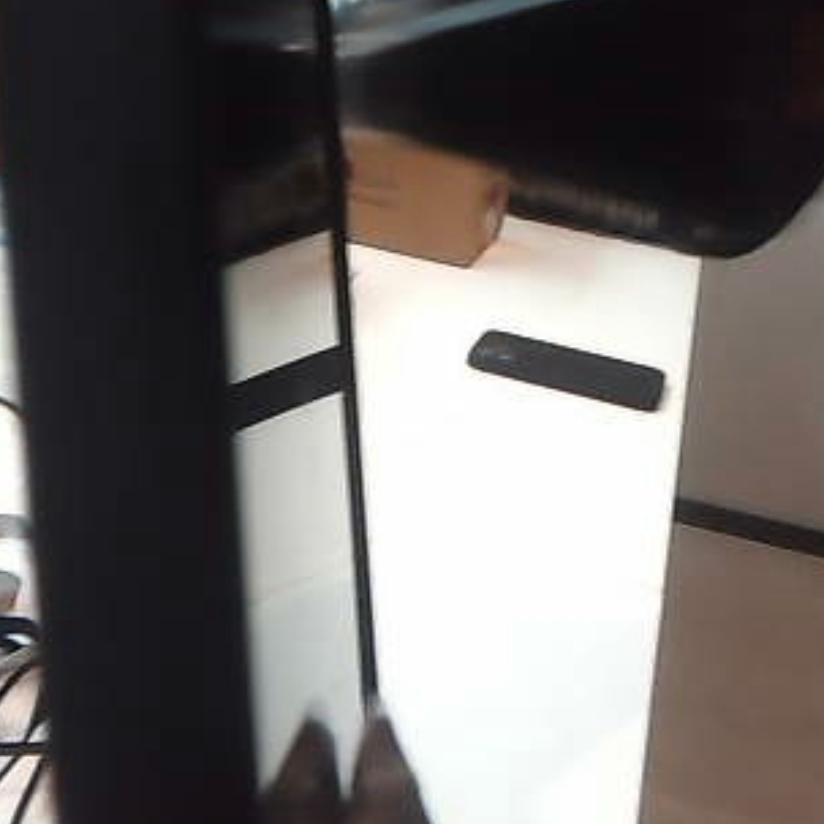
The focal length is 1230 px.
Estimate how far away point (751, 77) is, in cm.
20.2
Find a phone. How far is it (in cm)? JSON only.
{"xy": [599, 379], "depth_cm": 105.7}
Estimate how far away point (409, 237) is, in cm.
133.1
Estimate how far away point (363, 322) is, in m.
1.121
